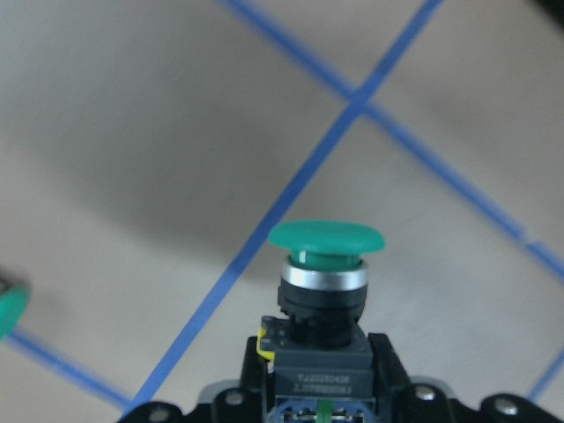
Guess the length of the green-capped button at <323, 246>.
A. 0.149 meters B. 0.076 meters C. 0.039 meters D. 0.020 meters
C. 0.039 meters
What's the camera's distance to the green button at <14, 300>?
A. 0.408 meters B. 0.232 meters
B. 0.232 meters
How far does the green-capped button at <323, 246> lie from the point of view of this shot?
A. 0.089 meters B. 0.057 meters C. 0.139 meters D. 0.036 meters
C. 0.139 meters
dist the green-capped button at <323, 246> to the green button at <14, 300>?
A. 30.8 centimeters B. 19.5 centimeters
B. 19.5 centimeters
